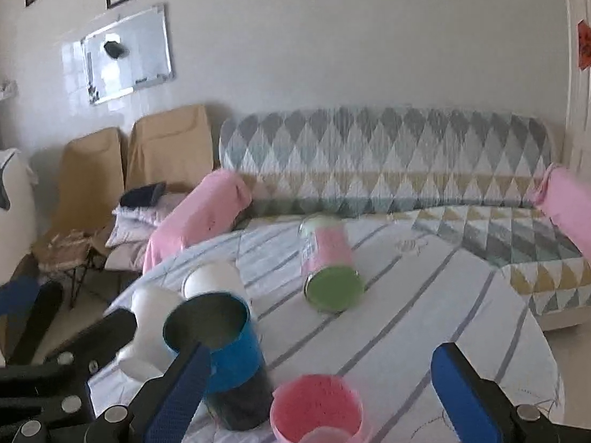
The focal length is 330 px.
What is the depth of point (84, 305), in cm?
151.9
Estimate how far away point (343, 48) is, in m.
1.256
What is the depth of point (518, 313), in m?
0.331
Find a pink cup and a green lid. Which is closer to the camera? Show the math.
Pink cup: at (318, 414), depth ≈ 23.2 cm
Green lid: at (332, 289), depth ≈ 35.2 cm
Depths: 23.2 < 35.2
Closer: pink cup
